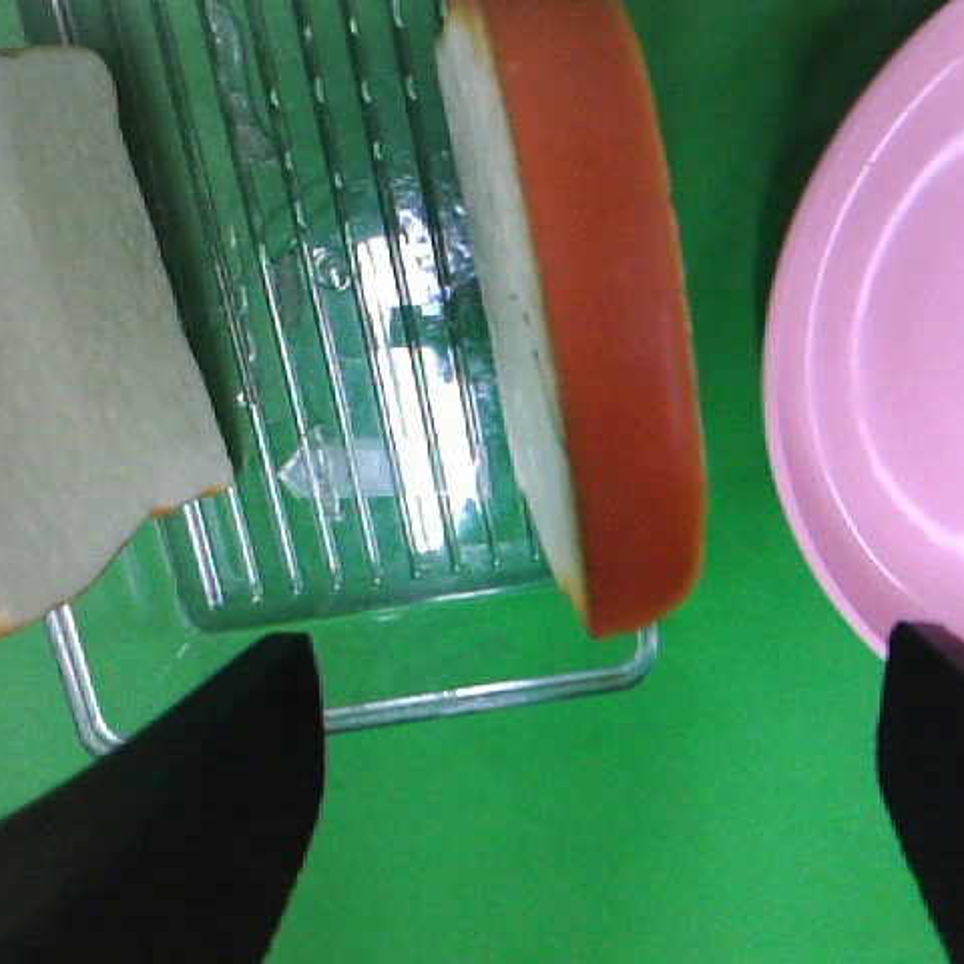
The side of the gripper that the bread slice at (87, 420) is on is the left.
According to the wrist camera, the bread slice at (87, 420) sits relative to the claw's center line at 0.5 centimetres up.
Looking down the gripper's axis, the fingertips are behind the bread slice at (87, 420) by 8.7 centimetres.
